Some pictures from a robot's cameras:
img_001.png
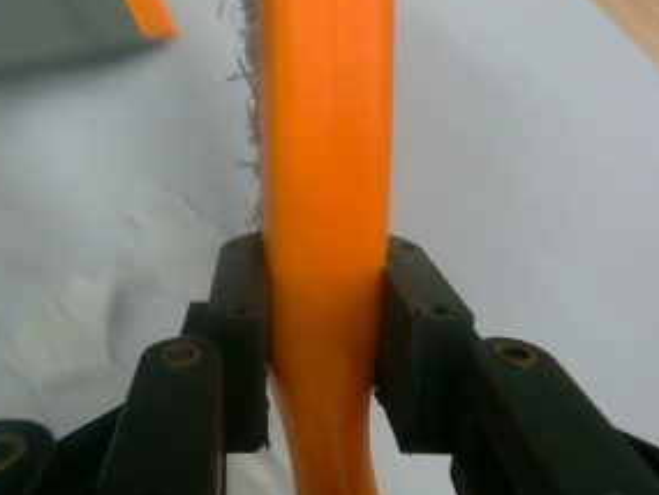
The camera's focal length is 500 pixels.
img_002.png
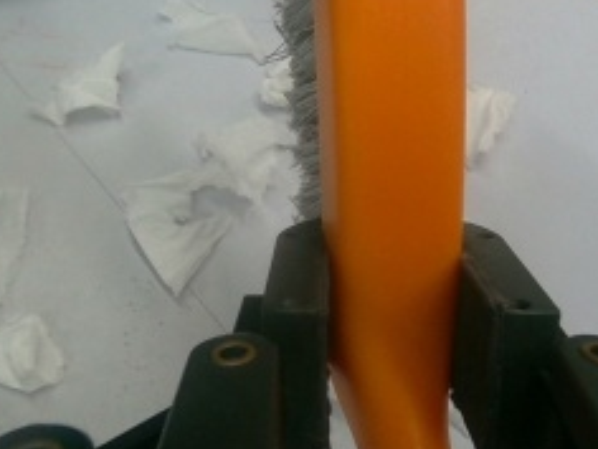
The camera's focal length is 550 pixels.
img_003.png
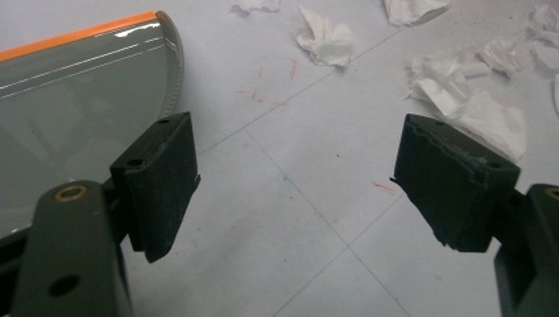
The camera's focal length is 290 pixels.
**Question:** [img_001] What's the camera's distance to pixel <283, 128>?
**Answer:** ~8.4 cm

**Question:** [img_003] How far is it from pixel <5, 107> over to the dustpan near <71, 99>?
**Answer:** ~3.6 cm

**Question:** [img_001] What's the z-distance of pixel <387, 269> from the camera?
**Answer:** ~9.2 cm

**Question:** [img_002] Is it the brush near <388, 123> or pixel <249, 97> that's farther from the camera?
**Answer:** pixel <249, 97>

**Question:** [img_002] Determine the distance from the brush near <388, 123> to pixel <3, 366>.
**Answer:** ~19.6 cm

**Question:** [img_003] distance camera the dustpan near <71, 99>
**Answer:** ~17.9 cm

